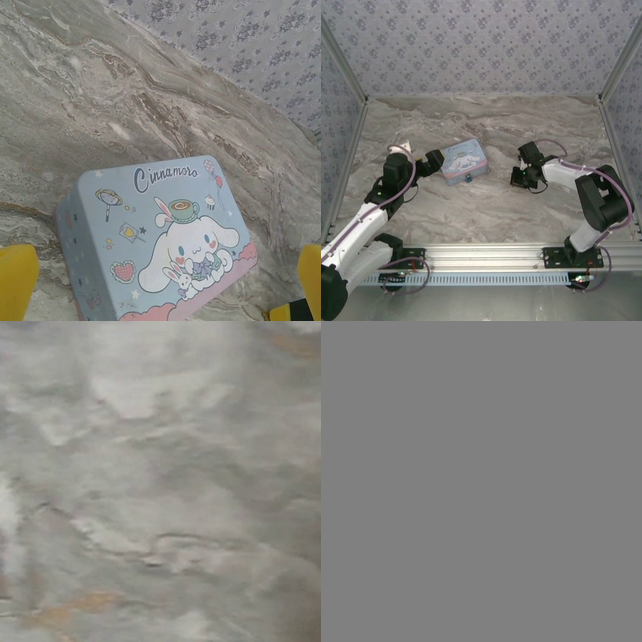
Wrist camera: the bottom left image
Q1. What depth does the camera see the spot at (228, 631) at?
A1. approx. 9.1 cm

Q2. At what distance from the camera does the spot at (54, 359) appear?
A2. approx. 9.7 cm

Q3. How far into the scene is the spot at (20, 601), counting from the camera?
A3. approx. 11.0 cm

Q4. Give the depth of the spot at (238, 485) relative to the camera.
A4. approx. 8.6 cm

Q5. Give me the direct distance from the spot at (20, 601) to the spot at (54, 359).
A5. approx. 4.0 cm

